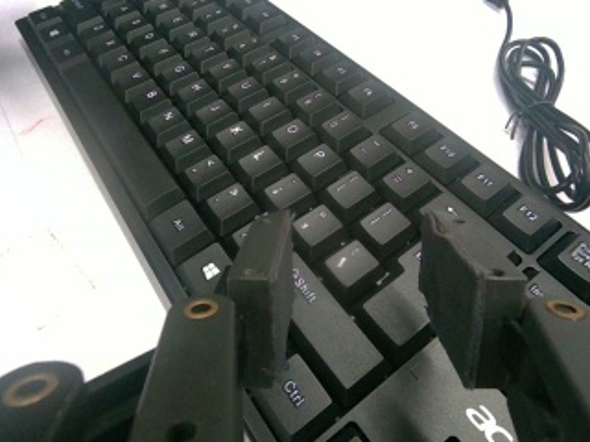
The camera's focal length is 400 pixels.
Checking: how far is the surface at (388, 69) from the surface at (310, 161) in cm? 10.2 centimeters.
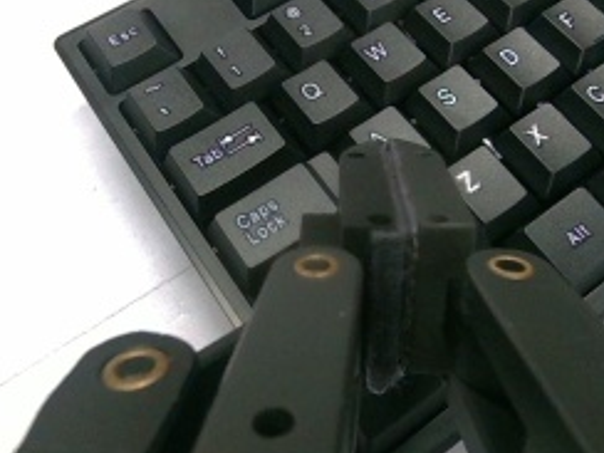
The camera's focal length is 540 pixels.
Checking: how far is the surface at (293, 298) from the surface at (548, 174) in cm? 6.9 centimeters.
